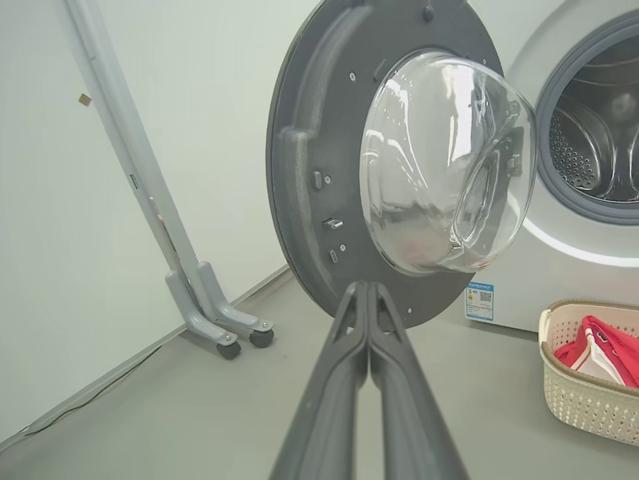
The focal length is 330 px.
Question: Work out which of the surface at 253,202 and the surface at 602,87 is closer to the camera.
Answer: The surface at 602,87

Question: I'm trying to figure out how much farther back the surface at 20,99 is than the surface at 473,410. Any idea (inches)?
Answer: 5.8 inches

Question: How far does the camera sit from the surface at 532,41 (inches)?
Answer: 19.5 inches

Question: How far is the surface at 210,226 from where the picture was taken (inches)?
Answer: 38.5 inches

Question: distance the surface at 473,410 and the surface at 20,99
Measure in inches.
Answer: 41.0 inches

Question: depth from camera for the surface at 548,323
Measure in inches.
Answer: 20.4 inches

